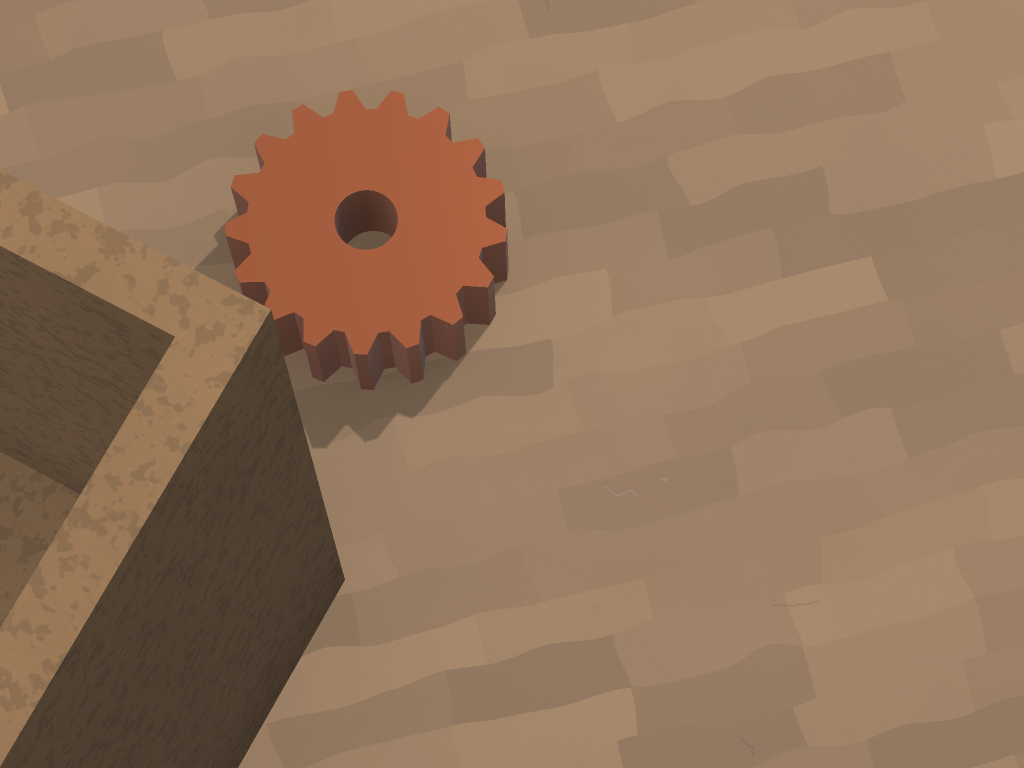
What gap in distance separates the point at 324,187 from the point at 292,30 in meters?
0.052

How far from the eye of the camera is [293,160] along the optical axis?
0.604 m

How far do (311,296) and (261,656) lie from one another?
0.077 metres

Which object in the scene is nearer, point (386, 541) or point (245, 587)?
point (245, 587)

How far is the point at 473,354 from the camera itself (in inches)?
24.29

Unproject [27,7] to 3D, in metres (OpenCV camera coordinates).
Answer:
(-0.104, -0.081, 0.641)

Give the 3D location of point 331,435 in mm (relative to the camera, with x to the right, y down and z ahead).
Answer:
(-37, 11, 612)

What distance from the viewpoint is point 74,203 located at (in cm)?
62.8

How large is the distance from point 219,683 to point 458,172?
0.409 ft

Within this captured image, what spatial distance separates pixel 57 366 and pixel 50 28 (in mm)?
157

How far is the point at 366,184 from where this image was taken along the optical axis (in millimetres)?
603

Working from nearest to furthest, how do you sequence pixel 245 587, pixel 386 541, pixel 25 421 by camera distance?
pixel 245 587 < pixel 25 421 < pixel 386 541

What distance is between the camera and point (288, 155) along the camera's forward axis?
1.984 ft

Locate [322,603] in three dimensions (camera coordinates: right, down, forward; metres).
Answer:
(-0.037, 0.043, 0.592)

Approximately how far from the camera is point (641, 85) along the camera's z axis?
24.97 inches

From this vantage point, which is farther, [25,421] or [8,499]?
[8,499]

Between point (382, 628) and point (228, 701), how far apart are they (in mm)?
56

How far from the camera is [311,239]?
23.60 inches

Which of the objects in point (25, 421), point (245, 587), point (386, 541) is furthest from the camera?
point (386, 541)

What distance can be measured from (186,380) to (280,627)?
0.134 m

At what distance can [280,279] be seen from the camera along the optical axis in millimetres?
597

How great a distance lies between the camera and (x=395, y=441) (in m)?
0.612
